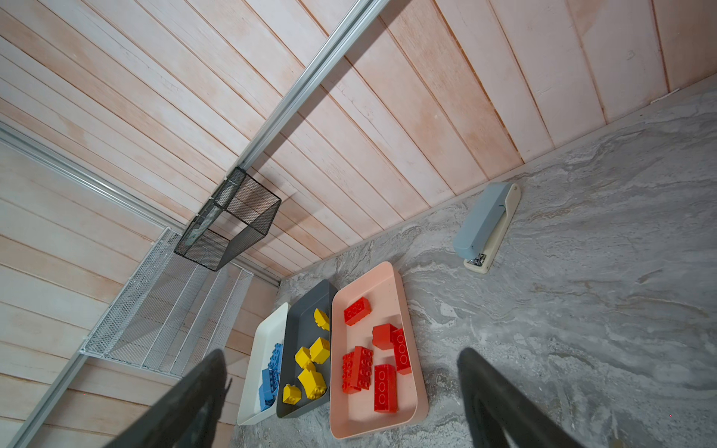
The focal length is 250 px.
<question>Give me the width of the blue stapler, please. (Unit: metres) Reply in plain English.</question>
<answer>About 0.069 metres, judging by the image.</answer>
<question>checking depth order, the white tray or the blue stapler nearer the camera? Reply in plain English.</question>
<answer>It looks like the blue stapler is nearer.</answer>
